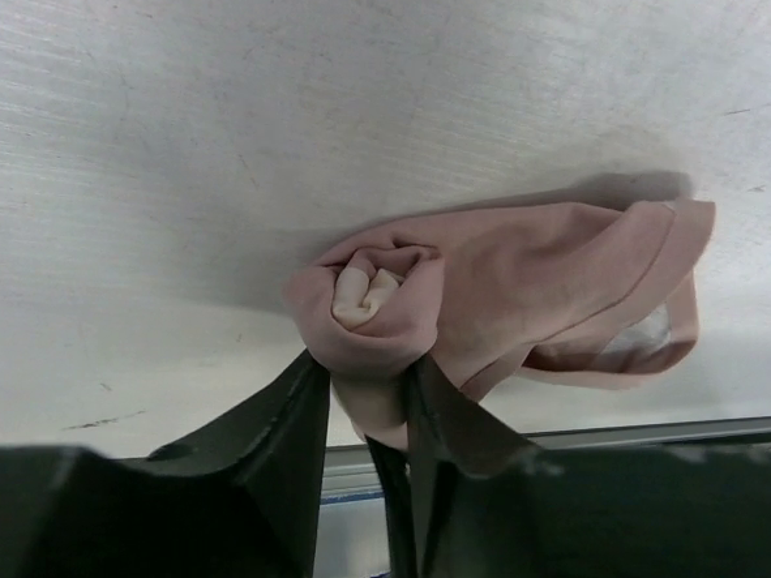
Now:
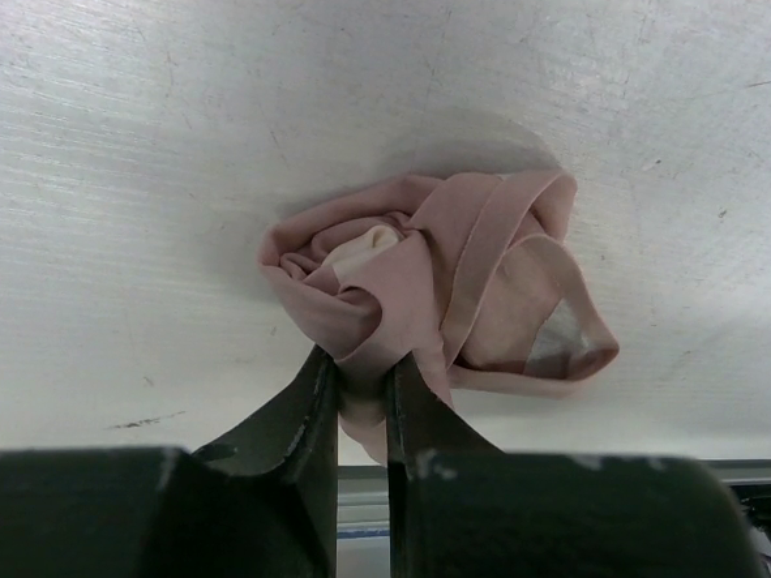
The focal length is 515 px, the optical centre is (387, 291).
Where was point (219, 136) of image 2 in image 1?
[182, 159]
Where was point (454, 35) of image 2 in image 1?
[441, 62]
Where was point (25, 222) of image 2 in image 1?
out of view
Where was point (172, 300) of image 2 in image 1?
[131, 315]
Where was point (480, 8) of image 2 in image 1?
[471, 36]
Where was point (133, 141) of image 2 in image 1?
[84, 165]
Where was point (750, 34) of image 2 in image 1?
[736, 66]
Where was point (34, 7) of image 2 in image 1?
out of view
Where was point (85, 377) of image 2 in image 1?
[36, 386]
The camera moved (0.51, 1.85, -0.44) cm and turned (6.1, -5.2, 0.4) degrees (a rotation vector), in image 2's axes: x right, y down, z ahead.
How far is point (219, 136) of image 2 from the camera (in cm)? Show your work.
Same point in image 1: (182, 159)
Lens distortion: small
Corrected for the turn = (182, 159) rotated by (-6.1, 5.2, -0.4) degrees = (237, 220)
Shift in y = 220 - 136 = 84 px
Pixels from centre = 220 - 291 = -71 px
Depth = (focal length * move down - pixels from centre * move ahead) / shift = (515 * 1.85 - (-71) * (-0.44)) / 84 = (952.75 - 31.24) / 84 = 921.51 / 84 = 11.0 cm
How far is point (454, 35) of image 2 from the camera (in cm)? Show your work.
Same point in image 1: (441, 62)
Lens distortion: small
Corrected for the turn = (441, 62) rotated by (-6.1, 5.2, -0.4) degrees = (484, 122)
Shift in y = 122 - 35 = 87 px
Pixels from centre = 122 - 291 = -169 px
Depth = (focal length * move down - pixels from centre * move ahead) / shift = (515 * 1.85 - (-169) * (-0.44)) / 87 = (952.75 - 74.36) / 87 = 878.39 / 87 = 10.1 cm
